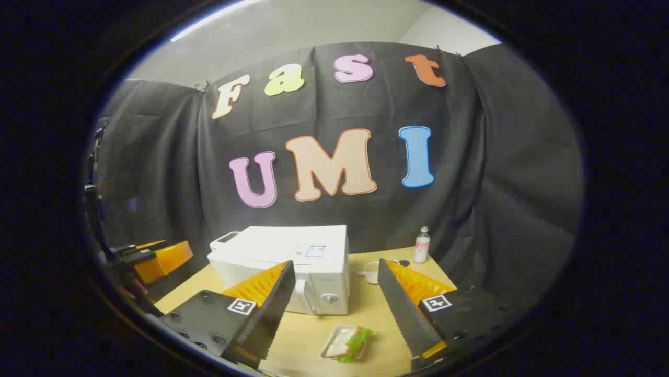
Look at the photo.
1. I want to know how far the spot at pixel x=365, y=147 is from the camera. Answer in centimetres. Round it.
65 cm.
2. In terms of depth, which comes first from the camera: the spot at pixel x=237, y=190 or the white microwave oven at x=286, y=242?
The white microwave oven at x=286, y=242.
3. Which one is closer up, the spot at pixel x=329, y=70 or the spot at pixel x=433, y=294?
The spot at pixel x=433, y=294.
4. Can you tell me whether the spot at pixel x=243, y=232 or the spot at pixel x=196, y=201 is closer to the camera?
The spot at pixel x=243, y=232.
